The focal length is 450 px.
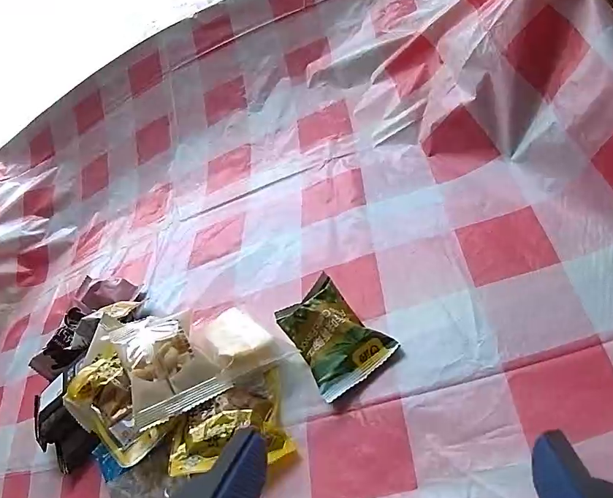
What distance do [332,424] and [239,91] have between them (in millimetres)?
424

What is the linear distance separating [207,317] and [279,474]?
137mm

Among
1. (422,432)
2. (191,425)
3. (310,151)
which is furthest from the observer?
(310,151)

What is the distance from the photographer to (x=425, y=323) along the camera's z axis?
25.0cm

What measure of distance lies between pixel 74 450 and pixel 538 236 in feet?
1.19

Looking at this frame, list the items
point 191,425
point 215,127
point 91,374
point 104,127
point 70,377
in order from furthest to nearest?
point 104,127
point 215,127
point 70,377
point 91,374
point 191,425

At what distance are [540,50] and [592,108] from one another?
0.06 m

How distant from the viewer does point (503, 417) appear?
0.628 ft

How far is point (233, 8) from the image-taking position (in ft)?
1.79

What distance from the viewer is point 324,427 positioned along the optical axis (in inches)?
9.07

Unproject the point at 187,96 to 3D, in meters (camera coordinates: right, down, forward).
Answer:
(-0.161, -0.199, 0.553)

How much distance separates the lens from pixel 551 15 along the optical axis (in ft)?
0.81

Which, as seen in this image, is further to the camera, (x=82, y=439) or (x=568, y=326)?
(x=82, y=439)

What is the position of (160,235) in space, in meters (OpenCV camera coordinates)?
(-0.156, -0.018, 0.462)

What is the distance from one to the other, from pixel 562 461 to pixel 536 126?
26.2cm

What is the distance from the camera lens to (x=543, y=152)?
27.6 centimetres

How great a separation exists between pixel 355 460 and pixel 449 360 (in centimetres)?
7.4

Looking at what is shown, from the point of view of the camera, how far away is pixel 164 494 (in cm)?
22.1

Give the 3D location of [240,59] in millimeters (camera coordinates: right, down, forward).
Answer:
(-91, -240, 534)

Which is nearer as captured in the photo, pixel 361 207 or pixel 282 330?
pixel 282 330

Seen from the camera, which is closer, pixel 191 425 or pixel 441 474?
pixel 441 474

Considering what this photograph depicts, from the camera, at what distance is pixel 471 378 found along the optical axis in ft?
0.70

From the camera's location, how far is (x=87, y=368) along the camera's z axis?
282mm
